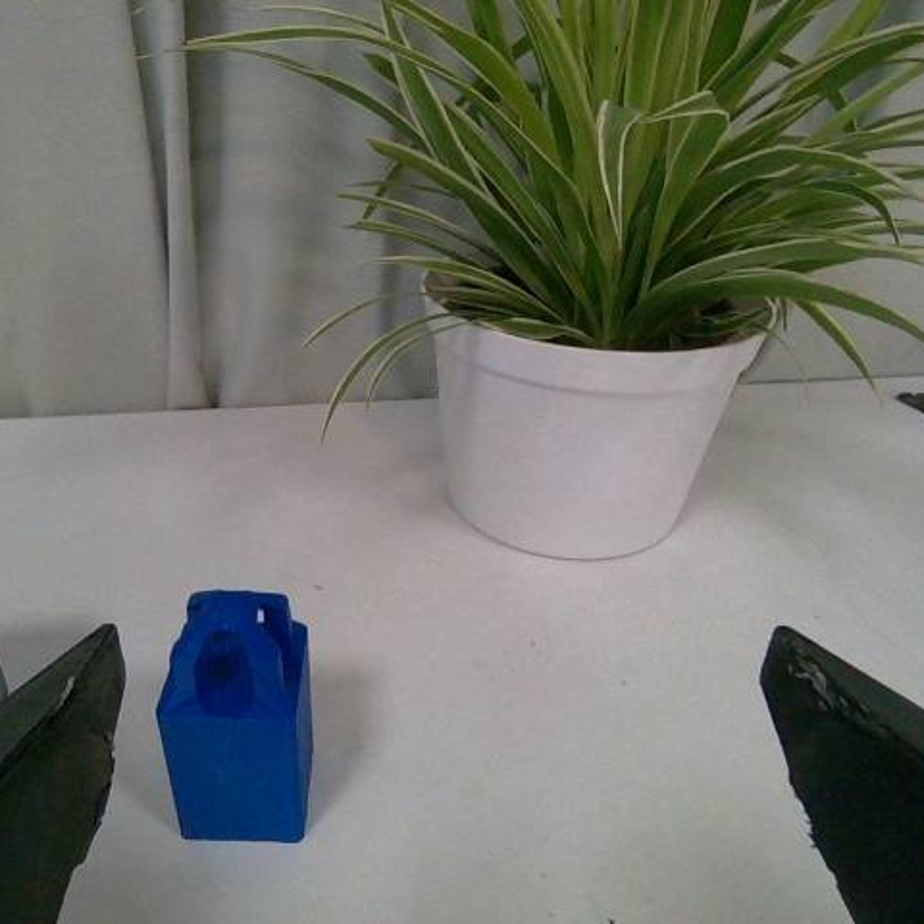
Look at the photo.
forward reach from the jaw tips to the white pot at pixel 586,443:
10.1 in
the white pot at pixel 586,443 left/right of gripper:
Right
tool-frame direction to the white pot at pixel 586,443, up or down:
Down
